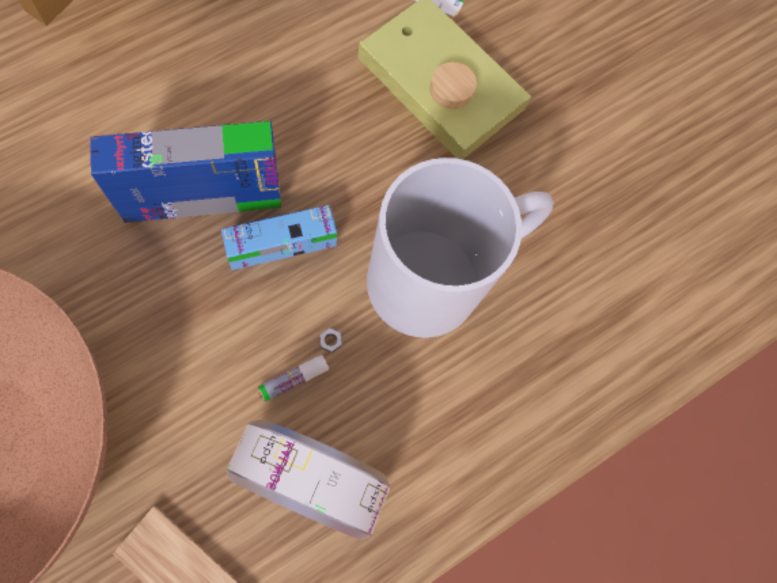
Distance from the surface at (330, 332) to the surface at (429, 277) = 7 centimeters
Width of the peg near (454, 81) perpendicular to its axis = 3 centimeters
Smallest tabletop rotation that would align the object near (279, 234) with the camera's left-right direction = 15°
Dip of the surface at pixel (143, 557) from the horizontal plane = 0°
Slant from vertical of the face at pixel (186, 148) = 90°
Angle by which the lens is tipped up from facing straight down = 17°
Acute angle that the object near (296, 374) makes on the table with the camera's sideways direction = 28°
